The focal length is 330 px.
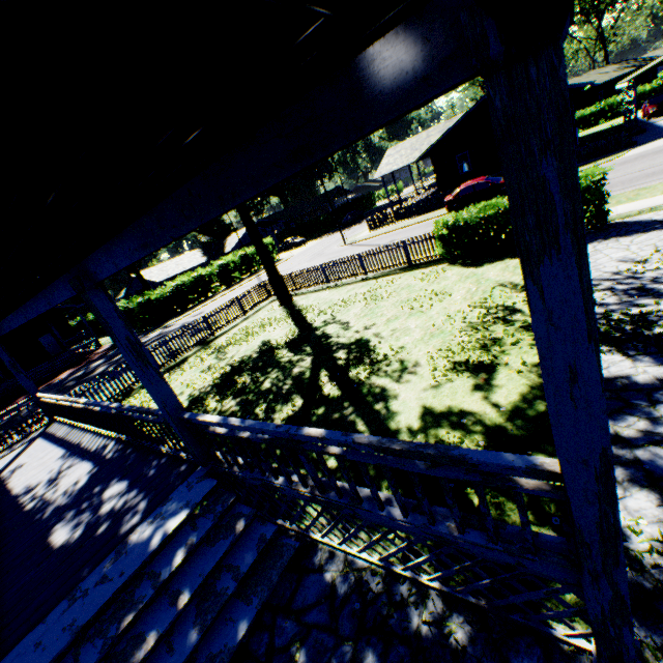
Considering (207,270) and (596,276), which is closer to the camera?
(596,276)

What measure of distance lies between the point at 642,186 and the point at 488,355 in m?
12.0

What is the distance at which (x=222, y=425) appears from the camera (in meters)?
4.26

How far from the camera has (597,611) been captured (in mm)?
2287

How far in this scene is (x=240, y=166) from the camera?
213cm

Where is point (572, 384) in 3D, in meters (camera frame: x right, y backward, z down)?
(1.17, -1.60, 0.26)

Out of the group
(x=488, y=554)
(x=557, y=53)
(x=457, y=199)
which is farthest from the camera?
(x=457, y=199)

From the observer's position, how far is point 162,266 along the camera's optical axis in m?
50.8

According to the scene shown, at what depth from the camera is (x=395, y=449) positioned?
266cm

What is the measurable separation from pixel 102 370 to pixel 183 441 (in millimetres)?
21460

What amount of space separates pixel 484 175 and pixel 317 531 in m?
31.1

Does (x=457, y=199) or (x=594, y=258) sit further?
(x=457, y=199)

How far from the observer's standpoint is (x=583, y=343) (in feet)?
4.88

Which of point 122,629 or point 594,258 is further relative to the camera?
point 594,258

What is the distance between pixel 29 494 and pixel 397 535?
806 cm

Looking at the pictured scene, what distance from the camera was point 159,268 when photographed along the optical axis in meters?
50.1

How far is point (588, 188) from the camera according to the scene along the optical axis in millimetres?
10219

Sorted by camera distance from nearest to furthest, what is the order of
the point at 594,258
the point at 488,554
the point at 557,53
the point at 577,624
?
1. the point at 557,53
2. the point at 488,554
3. the point at 577,624
4. the point at 594,258

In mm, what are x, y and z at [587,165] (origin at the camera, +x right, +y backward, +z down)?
(15952, -20625, -10345)

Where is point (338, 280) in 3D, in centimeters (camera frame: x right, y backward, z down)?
(37, -1833, -284)

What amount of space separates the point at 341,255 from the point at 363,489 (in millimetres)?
24703

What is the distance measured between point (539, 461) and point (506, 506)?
97.8 inches

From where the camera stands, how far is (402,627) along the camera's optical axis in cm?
334
